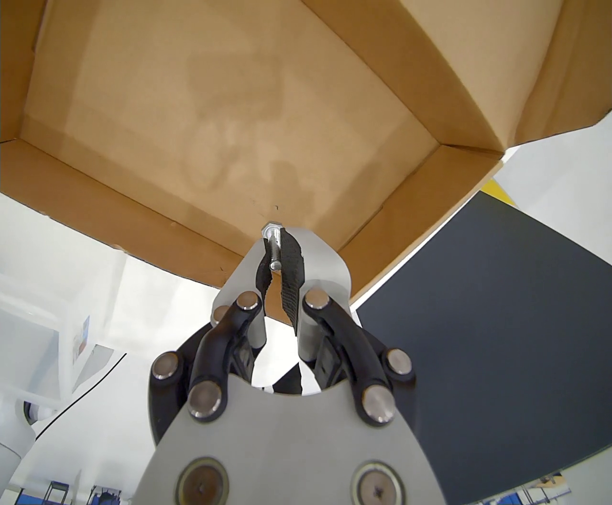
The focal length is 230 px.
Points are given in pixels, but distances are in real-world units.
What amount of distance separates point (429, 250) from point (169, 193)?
1.00 metres

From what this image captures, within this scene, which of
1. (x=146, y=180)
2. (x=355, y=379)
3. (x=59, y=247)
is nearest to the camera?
(x=355, y=379)

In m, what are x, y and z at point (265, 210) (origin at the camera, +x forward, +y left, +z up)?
(0.223, 0.027, 0.034)

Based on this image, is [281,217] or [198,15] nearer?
[198,15]

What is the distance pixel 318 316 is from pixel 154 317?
0.986ft

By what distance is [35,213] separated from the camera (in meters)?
0.21

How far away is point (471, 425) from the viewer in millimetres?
564

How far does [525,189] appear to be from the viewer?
3.361ft

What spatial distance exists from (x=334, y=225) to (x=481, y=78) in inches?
6.02

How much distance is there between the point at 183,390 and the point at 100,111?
8.41 inches

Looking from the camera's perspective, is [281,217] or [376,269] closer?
[376,269]

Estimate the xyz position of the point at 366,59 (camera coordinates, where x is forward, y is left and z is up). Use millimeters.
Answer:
(157, -54, 135)

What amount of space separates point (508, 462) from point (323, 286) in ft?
2.59

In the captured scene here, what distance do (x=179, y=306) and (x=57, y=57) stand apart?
0.853 feet

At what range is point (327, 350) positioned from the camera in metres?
0.08

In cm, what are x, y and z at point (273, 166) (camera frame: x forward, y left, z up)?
(20.1, 1.7, 7.0)

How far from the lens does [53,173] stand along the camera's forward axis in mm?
175

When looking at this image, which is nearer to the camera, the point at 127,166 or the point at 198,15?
the point at 198,15

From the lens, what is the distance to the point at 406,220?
0.622ft

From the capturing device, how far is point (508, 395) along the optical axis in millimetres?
528

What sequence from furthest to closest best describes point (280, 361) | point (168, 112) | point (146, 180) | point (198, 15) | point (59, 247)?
point (280, 361), point (59, 247), point (146, 180), point (168, 112), point (198, 15)

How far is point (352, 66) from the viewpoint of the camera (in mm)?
163

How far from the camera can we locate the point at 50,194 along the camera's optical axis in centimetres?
16.1
